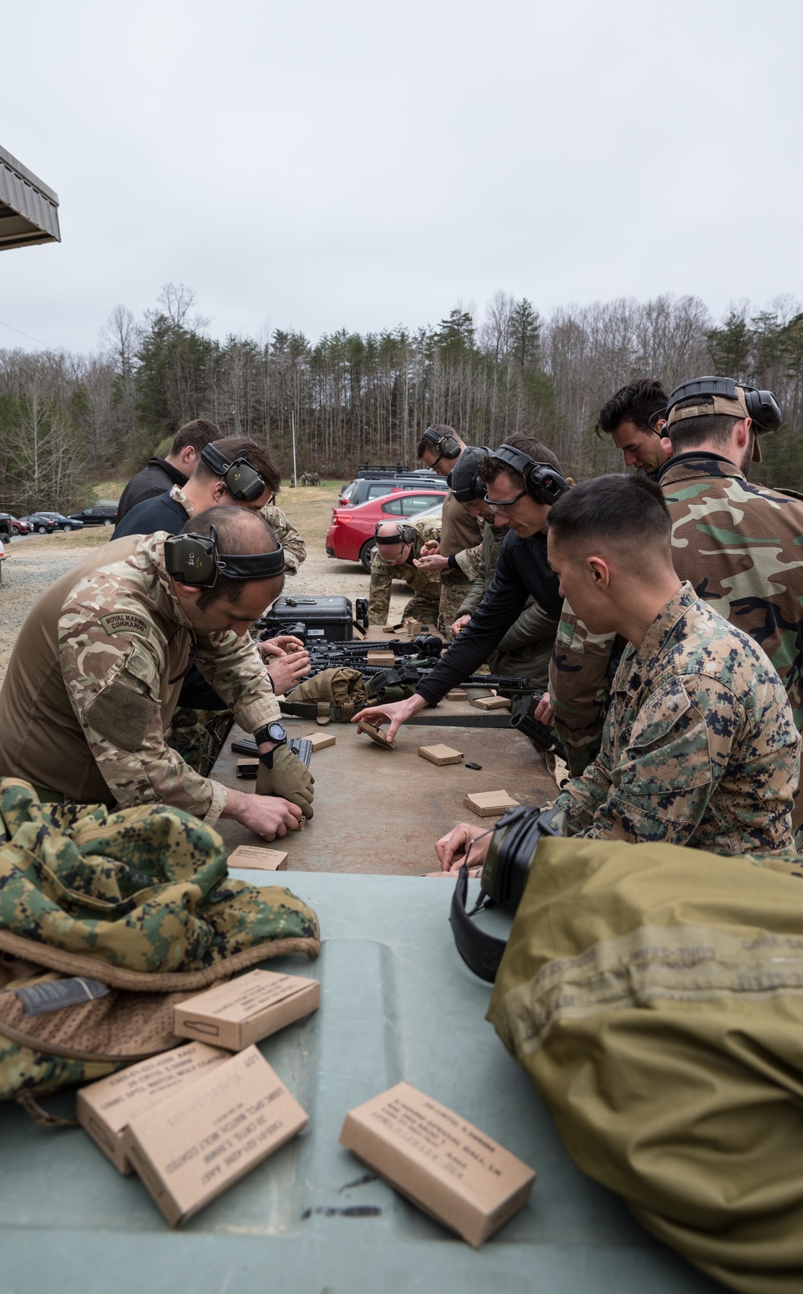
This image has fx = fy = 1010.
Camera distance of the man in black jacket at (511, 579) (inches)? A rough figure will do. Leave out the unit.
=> 97
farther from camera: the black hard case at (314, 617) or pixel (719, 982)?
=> black hard case at (314, 617)
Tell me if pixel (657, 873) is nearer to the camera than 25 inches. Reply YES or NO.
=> NO
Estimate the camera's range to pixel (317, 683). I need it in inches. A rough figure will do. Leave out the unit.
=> 104
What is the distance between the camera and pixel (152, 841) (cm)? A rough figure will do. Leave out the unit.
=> 111
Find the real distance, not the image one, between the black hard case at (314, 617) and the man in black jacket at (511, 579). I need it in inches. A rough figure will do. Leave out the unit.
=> 54
